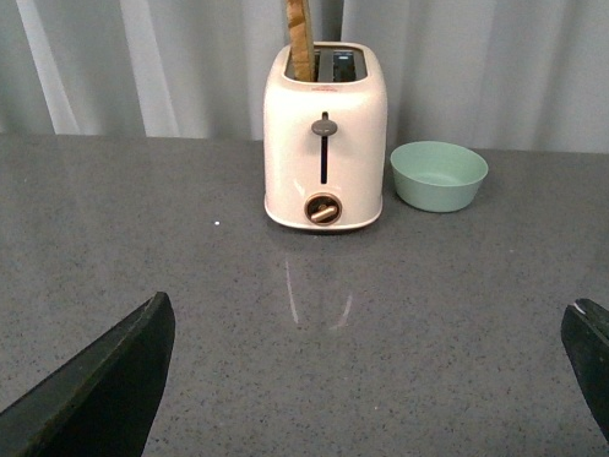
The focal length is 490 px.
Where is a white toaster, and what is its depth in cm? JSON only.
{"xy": [325, 126], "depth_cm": 44.7}
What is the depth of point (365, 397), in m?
0.365
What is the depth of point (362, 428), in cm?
34.3
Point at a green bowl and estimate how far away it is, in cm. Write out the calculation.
Pixel: (441, 173)
Edges: (395, 176), (484, 176)
Size in the image = 484 - 395 = 89 px
Physical size ≈ 11.4 cm
Distance from the camera = focal length * physical size / size in the image = 490 * 11.4 / 89 = 62.8 cm
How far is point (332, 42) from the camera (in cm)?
64.3
